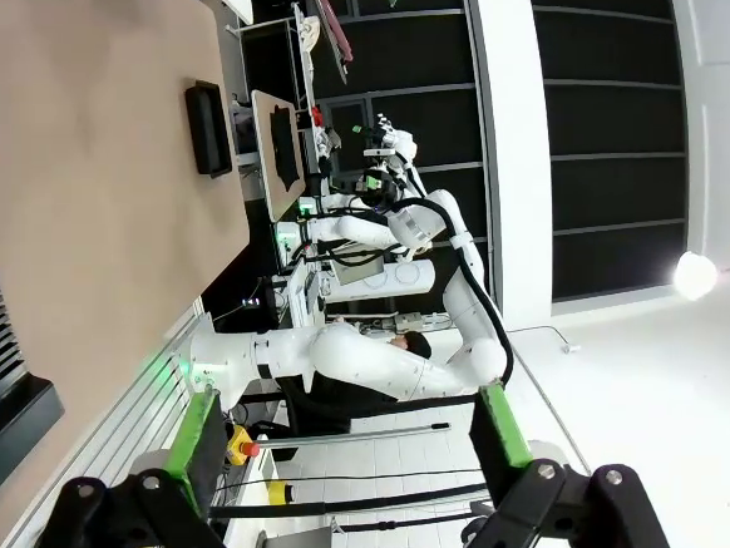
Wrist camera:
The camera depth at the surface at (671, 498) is 2.43 metres.
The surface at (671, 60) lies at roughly 4.17 metres from the camera.
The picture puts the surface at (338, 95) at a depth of 4.45 metres.
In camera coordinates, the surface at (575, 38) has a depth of 4.16 metres.
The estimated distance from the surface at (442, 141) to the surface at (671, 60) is 3.17 metres.
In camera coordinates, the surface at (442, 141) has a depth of 4.60 metres.
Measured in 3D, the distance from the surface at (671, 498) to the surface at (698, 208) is 3.75 metres.
